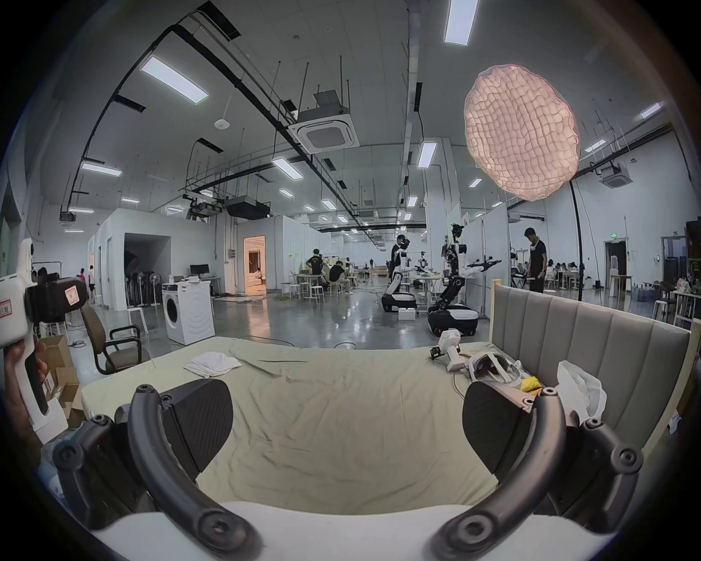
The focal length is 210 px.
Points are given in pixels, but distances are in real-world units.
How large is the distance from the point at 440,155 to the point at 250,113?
5.896 m

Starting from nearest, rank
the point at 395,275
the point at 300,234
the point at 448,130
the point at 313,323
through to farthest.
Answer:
the point at 313,323 → the point at 395,275 → the point at 448,130 → the point at 300,234

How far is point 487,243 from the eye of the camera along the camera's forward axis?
294.0 centimetres

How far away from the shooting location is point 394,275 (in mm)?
4267

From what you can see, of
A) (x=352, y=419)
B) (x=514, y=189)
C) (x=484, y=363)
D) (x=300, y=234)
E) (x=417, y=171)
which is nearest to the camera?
(x=352, y=419)

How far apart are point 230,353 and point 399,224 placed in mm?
7538

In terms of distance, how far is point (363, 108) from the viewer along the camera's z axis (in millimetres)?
4237

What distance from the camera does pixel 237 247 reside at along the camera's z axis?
7433mm

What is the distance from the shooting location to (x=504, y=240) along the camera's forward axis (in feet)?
7.524

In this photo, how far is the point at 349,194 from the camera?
334.46 inches

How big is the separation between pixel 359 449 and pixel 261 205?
7912 millimetres

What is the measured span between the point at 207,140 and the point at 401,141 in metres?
6.332

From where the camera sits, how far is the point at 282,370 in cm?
90.7

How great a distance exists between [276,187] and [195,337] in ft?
23.283

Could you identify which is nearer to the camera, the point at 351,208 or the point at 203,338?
the point at 203,338

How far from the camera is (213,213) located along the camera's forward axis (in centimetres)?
672.5

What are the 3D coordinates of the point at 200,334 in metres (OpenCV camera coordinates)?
(-2.133, 0.762, 2.378)

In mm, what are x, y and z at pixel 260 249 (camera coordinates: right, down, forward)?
(-3496, -1211, 7470)

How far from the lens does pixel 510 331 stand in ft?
2.737

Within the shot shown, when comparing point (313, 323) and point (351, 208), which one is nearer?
point (313, 323)

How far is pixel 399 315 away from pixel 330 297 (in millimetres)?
3138

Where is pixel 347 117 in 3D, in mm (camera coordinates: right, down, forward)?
(-50, -2524, 2565)

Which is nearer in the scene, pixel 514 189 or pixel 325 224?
pixel 514 189
